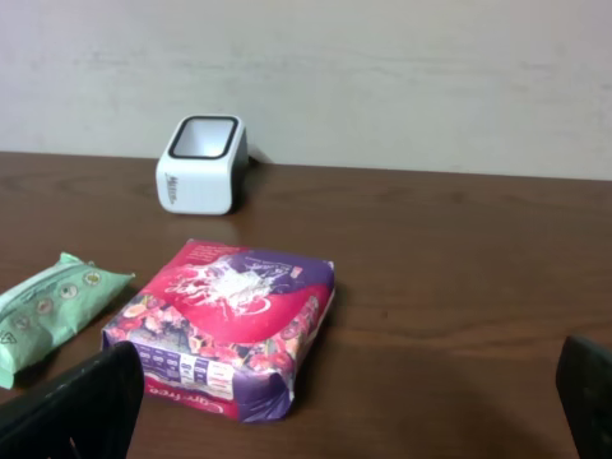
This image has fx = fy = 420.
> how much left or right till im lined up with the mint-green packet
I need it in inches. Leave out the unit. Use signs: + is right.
-8.9
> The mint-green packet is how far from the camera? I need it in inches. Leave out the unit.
12.1
